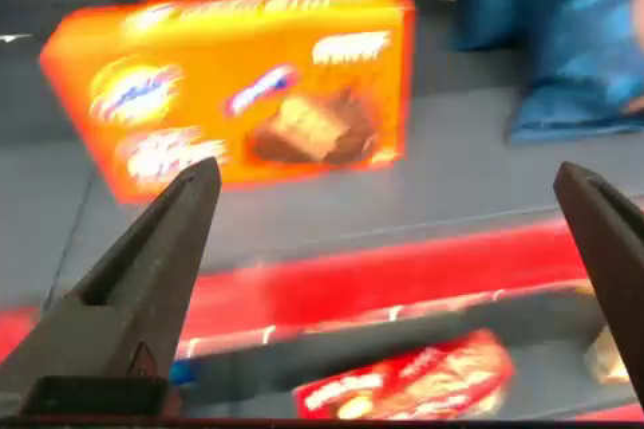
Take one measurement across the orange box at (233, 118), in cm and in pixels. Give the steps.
Physical size ≈ 10.2 cm
Edge pixels: (224, 0), (239, 182)
Size in the image = √((239 - 224)² + (182 - 0)²) = 183 px
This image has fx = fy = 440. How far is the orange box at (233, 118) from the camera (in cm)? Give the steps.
Distance = focal length × physical size / size in the image = 440 × 10.2 / 183 = 24.5 cm
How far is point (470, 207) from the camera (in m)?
0.255
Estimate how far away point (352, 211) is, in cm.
25.5
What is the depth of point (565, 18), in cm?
27.5
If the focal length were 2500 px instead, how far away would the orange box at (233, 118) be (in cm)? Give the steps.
Distance = focal length × physical size / size in the image = 2500 × 10.2 / 183 = 139.3 cm
